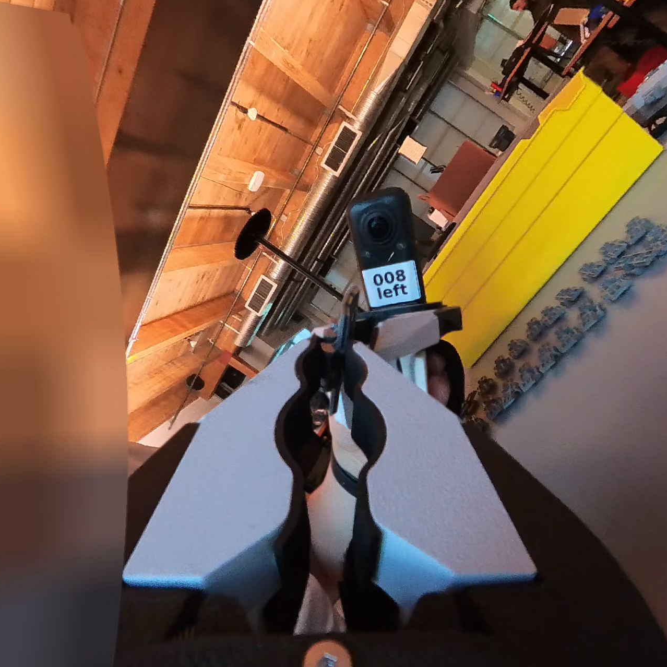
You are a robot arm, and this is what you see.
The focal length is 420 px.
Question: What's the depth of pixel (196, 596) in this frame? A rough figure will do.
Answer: About 0.06 meters.

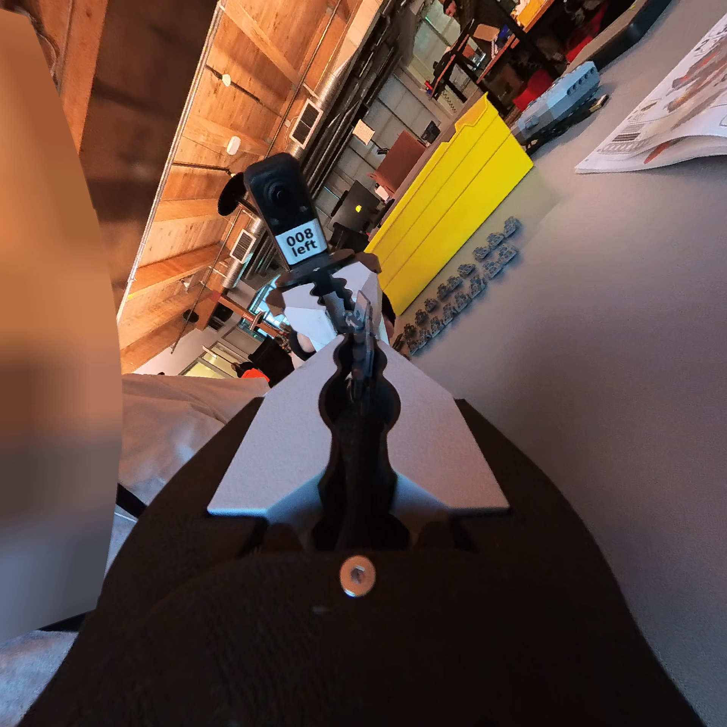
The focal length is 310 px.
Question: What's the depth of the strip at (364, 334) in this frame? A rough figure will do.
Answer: About 0.14 meters.

